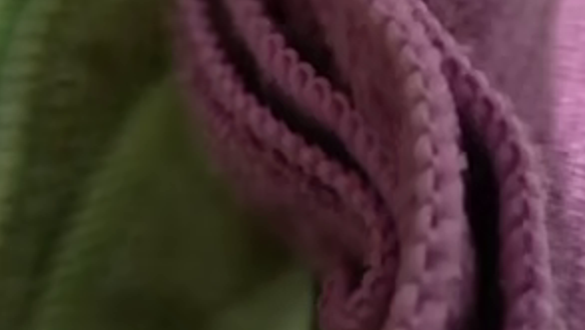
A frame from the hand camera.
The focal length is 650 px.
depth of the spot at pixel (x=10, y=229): 105 millimetres
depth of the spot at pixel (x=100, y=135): 111 millimetres
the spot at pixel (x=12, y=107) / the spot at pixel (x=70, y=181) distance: 15 millimetres
